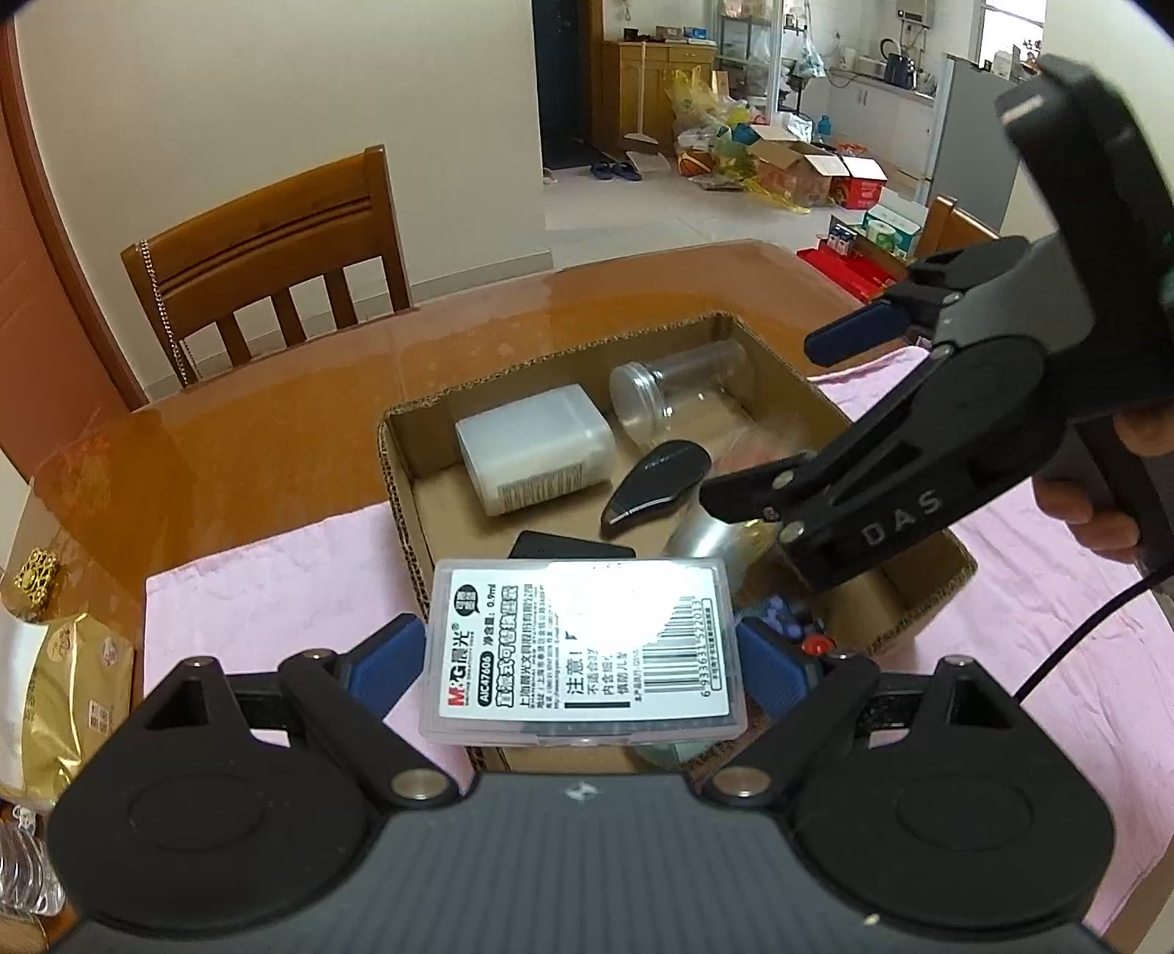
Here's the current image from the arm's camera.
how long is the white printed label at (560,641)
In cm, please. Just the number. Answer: 7
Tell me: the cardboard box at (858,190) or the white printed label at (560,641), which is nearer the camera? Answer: white printed label
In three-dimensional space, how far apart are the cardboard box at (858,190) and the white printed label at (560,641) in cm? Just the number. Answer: 353
